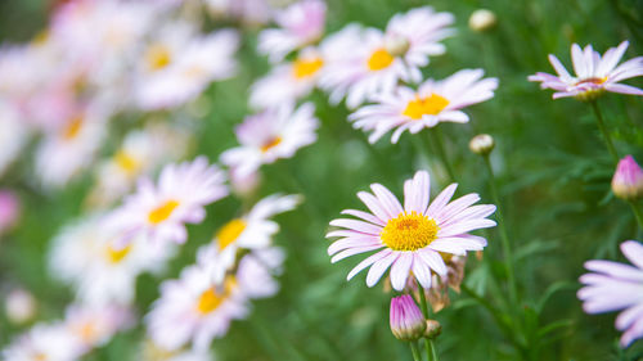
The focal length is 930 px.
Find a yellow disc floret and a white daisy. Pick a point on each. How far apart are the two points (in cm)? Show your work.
Yellow disc floret: pixel (409, 231), depth ≈ 26.7 cm
White daisy: pixel (271, 136), depth ≈ 39.1 cm
Difference across the image ≈ 5.7 cm
Depth difference = 39.1 - 26.7 = 12.4 cm
Total distance = √(difference across the image² + depth difference²) = √(5.7² + 12.4²) = 13.6 cm
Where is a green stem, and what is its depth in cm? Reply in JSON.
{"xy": [503, 234], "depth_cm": 29.7}
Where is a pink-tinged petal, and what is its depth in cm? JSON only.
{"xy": [466, 226], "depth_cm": 25.9}
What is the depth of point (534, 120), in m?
0.397
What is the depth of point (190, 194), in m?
0.368
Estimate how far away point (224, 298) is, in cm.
38.7
